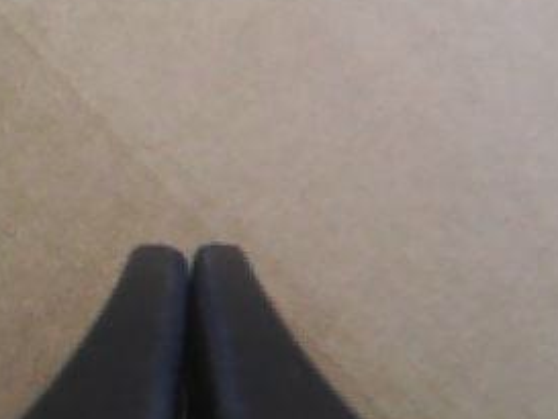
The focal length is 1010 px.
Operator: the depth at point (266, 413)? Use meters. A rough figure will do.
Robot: Roughly 0.09 m.
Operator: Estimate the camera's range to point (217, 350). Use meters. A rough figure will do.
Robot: Roughly 0.10 m.
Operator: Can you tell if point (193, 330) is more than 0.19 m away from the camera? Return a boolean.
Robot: False
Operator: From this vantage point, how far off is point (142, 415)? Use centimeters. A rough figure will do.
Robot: Roughly 8 cm.
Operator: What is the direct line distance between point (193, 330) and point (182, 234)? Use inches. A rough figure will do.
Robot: Roughly 4 in.
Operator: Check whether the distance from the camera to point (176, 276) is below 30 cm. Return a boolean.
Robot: True
